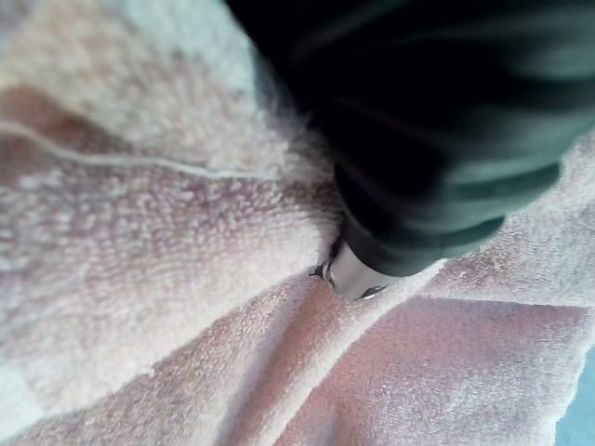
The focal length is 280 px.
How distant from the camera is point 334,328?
102 mm

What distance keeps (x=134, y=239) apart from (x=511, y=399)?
6.45 inches

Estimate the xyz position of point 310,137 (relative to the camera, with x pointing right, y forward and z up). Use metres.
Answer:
(0.001, 0.080, 0.027)

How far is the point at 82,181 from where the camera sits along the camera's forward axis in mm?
67

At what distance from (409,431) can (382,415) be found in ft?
0.047

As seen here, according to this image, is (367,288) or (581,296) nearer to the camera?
(367,288)

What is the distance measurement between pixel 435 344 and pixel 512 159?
8.9 cm

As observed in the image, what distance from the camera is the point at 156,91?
0.215ft

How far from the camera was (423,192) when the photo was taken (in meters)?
0.066

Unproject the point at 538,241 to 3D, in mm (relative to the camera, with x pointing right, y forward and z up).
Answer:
(85, 103, -3)

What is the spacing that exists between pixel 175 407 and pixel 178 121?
0.093 metres

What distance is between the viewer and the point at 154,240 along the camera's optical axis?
0.254ft

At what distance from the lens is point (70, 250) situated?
0.071 metres

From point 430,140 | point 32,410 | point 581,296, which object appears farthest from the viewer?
point 581,296

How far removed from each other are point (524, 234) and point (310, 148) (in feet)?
0.276

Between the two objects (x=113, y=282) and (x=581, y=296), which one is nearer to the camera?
(x=113, y=282)

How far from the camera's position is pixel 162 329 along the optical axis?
0.086 metres

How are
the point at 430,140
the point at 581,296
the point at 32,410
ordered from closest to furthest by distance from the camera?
the point at 430,140, the point at 32,410, the point at 581,296

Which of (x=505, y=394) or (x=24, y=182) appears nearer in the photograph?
(x=24, y=182)

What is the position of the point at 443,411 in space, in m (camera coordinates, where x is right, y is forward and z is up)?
(0.061, 0.125, -0.078)

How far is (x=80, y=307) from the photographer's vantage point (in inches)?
2.93

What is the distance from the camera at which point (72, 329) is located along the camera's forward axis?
0.247 feet

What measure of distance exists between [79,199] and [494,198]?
100mm
